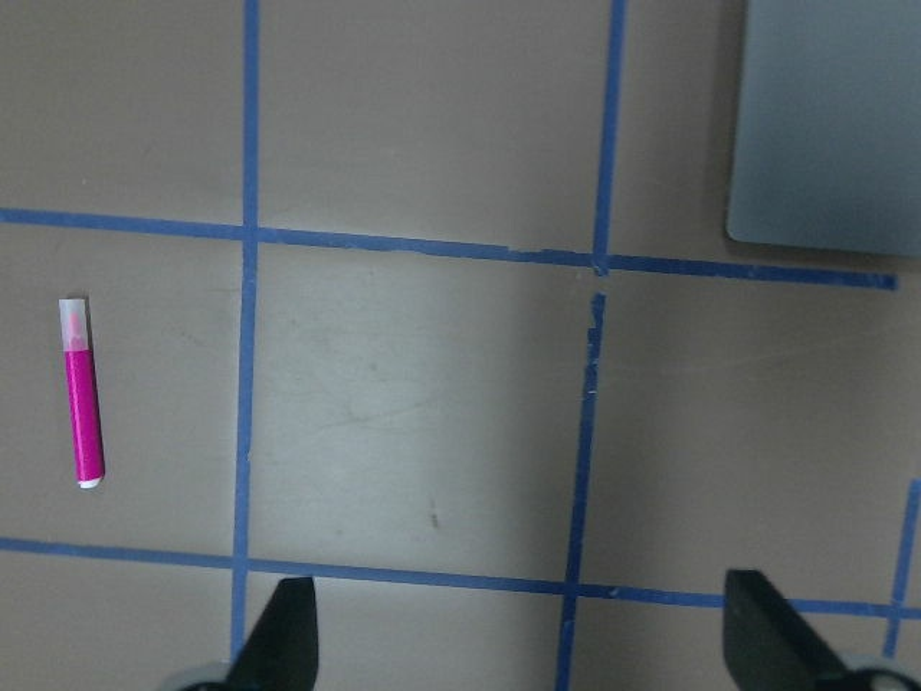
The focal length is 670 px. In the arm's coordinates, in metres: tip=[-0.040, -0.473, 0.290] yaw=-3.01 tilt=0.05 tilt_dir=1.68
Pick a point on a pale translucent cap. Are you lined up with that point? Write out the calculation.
Pale translucent cap: pixel (75, 334)
Going straight down, the gripper lands at: (483, 366)
Error right in the picture: about -0.273 m
Error up in the picture: about 0.025 m
Picture right, in the arm's axes = (cos(yaw), sin(yaw)) = (cos(-3.01), sin(-3.01)) = (-0.991, -0.131)
Picture up, in the arm's axes = (-sin(yaw), cos(yaw)) = (0.131, -0.991)
Move = error right * picture right + error up * picture up = -0.273 * (-0.991, -0.131) + 0.025 * (0.131, -0.991) = (0.274, 0.011) m
New position = tip + move = (-0.040, -0.473) + (0.274, 0.011) = (0.234, -0.462) m
Length of the move = sqrt(0.274^2 + 0.011^2) = 0.274 m
Lined up (within 0.02 m)? 0.274 >= 0.02, so no
